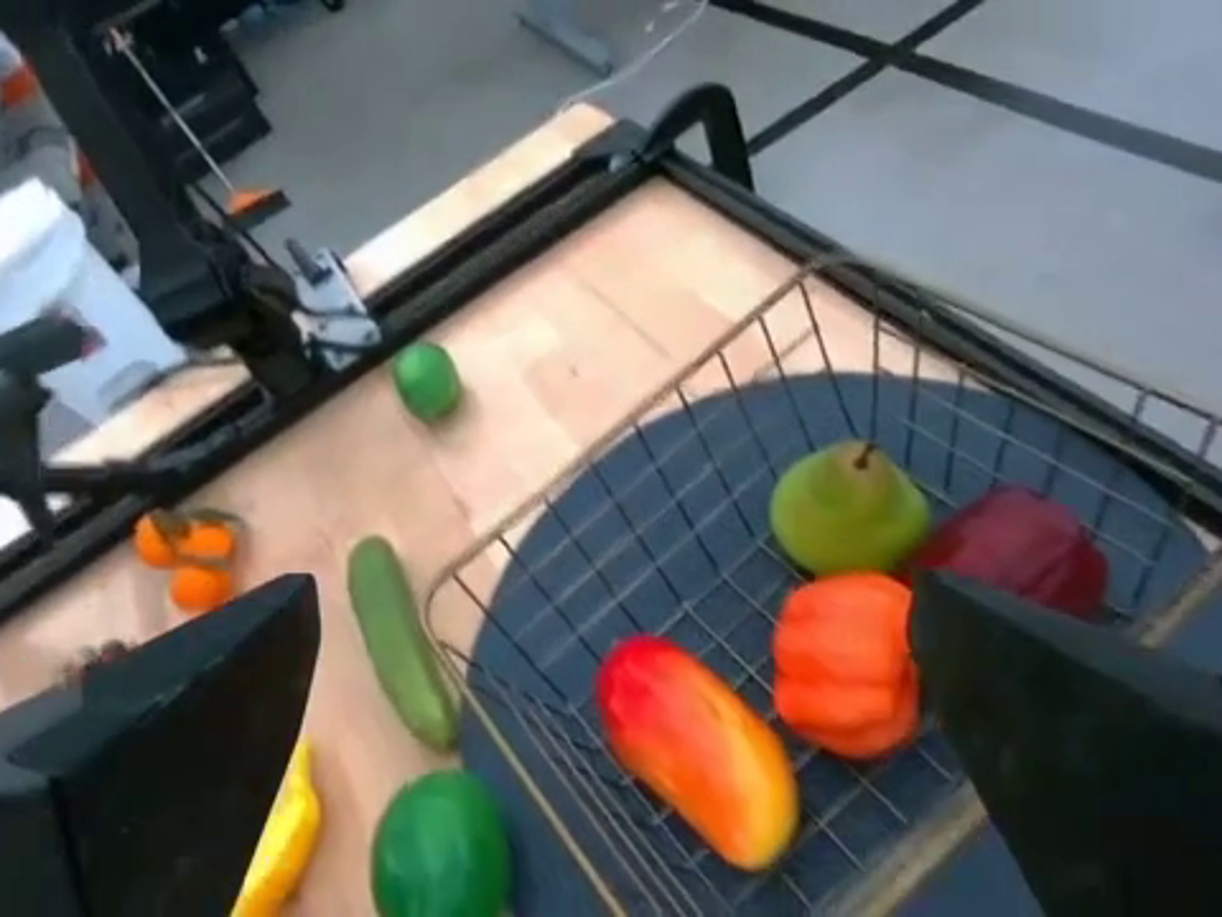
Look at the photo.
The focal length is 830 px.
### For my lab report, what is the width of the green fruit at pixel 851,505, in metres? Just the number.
0.069

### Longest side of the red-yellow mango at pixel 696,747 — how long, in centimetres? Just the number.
11.5

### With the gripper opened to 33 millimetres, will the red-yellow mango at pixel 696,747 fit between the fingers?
nope

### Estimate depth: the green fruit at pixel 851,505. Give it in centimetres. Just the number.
38.7

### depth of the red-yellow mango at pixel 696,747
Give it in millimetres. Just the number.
362

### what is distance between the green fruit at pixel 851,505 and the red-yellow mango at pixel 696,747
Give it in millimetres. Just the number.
133

